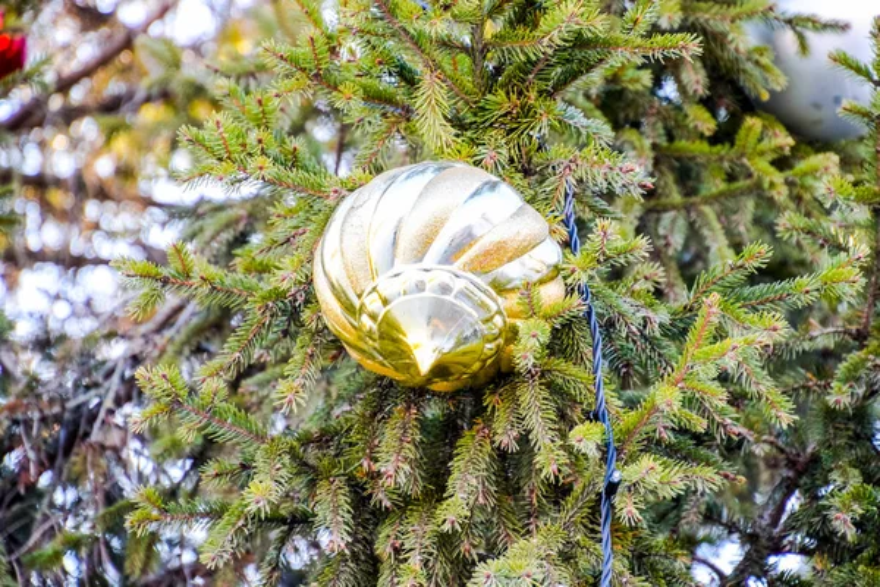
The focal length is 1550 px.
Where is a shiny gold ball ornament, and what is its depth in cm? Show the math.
Pixel: (431, 273)
Endpoints: (326, 317), (546, 223)
Apparent size = √((546 - 326)² + (317 - 223)²) = 239 px
Real size ≈ 14.5 cm
Depth = focal length · real size / apparent size = 1550 · 14.5 / 239 = 94.0 cm
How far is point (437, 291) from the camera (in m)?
0.916
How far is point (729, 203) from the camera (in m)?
1.378
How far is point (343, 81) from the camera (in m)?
1.036
